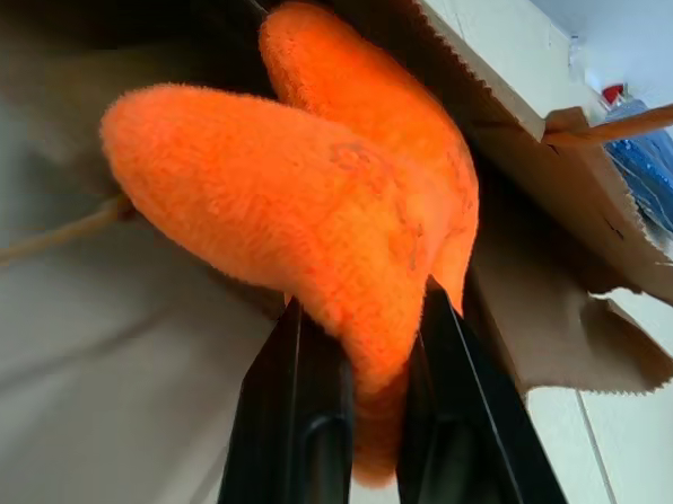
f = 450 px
Going by depth from the camera, is pixel (331, 134) the nearer one relative to pixel (324, 82)?
Answer: Yes.
I need the actual distance from pixel (324, 82) to pixel (331, 134), not the on-screen one. Round it.
Answer: Straight line: 3 centimeters.
pixel (276, 123) further than 8 centimeters from cam
Answer: No.
Now find how far pixel (322, 182) is from pixel (350, 324). Round it.
Answer: Looks like 2 centimeters.
Tell me the distance from the viewpoint to pixel (350, 324). Round it.
Answer: Its depth is about 6 centimeters.
How far is pixel (188, 109) from where the picture was taken? Round it.
Answer: It's 7 centimeters away.
How much distance separates the camera from pixel (322, 182)? Round it.
Answer: Pixel (322, 182) sits about 6 centimeters away.
camera to pixel (180, 169) distance pls
Round it.
Answer: Roughly 6 centimeters.
